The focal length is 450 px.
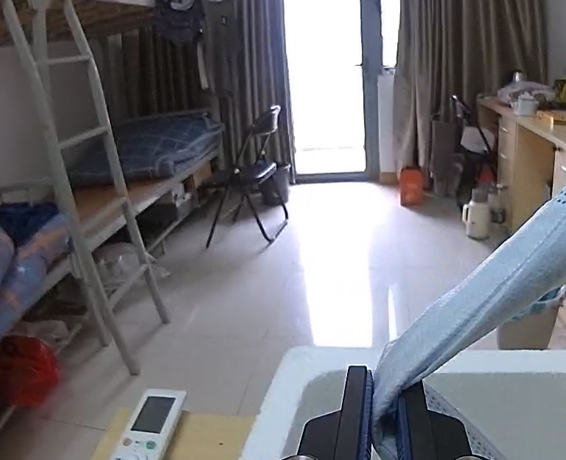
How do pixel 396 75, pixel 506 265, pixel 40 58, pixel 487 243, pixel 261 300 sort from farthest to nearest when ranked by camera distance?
1. pixel 396 75
2. pixel 487 243
3. pixel 261 300
4. pixel 40 58
5. pixel 506 265

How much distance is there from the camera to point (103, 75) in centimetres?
334.4

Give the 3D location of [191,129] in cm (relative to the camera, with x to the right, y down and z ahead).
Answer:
(-66.9, -70.9, 314.7)

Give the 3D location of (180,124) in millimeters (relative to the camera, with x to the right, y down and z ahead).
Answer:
(-773, -763, 3226)

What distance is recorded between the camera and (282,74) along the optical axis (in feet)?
11.072

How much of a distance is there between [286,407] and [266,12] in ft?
11.354

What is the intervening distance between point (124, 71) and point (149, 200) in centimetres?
176.1

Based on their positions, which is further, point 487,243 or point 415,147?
point 415,147

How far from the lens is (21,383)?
4.527 ft

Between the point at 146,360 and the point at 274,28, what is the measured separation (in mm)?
2586

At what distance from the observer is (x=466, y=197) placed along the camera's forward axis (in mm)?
2798

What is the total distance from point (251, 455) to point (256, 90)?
11.268ft

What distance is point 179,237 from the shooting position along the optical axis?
2.958 m

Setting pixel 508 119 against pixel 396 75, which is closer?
pixel 508 119

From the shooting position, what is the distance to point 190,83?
11.355ft

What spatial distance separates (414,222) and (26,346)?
2243 mm

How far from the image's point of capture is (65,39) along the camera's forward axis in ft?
9.085

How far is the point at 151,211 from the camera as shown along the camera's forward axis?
2.858 m

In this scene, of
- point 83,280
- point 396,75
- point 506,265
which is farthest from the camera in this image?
point 396,75

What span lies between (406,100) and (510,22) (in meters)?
1.017

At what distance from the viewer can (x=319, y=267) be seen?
2.329m

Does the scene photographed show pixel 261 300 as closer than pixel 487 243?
Yes

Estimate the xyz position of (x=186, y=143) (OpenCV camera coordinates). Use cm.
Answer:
(-66.3, -57.7, 297.7)
